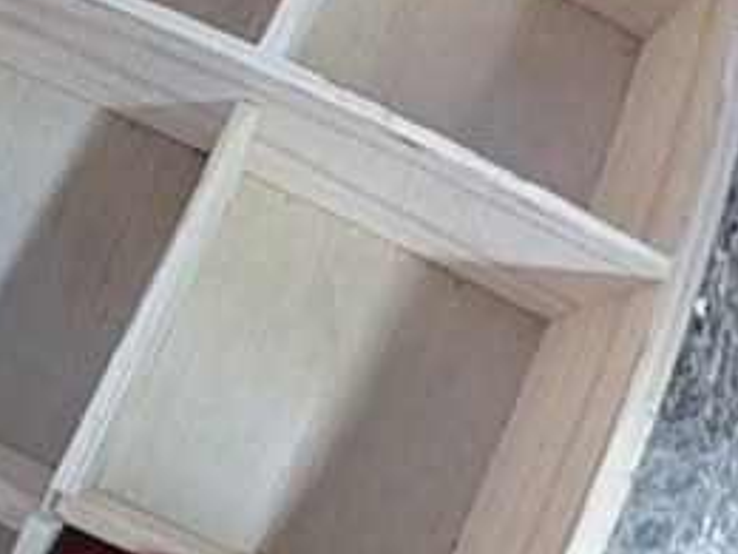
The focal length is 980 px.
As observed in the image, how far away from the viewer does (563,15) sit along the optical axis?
0.732ft

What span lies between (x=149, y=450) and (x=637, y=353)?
9.3 centimetres

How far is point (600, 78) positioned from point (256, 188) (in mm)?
86

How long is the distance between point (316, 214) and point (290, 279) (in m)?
0.01

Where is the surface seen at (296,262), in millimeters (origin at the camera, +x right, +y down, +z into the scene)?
(-15, -3, 196)

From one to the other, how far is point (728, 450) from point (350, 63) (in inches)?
4.74

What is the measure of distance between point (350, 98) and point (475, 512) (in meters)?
0.09

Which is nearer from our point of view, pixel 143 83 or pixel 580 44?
pixel 143 83

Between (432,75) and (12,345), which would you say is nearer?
(12,345)

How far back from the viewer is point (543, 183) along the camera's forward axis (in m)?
0.21

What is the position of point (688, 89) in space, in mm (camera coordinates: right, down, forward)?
(63, -37, 184)

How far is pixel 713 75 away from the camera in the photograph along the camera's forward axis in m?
0.17

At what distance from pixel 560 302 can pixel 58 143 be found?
0.11 metres

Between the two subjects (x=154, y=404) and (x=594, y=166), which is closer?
(x=154, y=404)

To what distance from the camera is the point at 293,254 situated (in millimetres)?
196

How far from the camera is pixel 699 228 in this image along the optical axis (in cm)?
16.0

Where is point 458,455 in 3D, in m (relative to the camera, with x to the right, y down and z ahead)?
(0.019, 0.036, 0.197)

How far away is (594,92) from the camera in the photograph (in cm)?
22.0

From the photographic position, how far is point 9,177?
0.615ft

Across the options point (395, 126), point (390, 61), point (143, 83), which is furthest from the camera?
point (390, 61)

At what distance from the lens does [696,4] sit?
198 mm

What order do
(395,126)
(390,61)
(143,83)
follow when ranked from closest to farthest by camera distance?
(395,126) < (143,83) < (390,61)

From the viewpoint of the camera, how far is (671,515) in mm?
207
